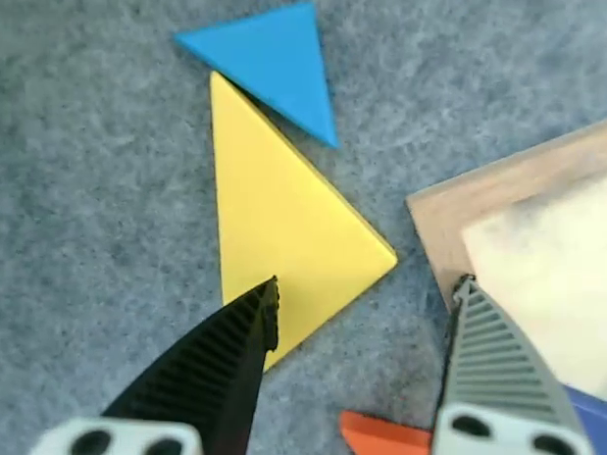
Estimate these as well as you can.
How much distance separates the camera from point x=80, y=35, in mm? 116 mm
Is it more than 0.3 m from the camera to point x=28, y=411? no
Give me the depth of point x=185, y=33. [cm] 10.6 cm
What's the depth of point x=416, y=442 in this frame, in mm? 141 mm
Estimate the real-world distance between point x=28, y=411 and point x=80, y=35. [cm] 13.0 cm
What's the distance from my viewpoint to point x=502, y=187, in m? 0.111 m
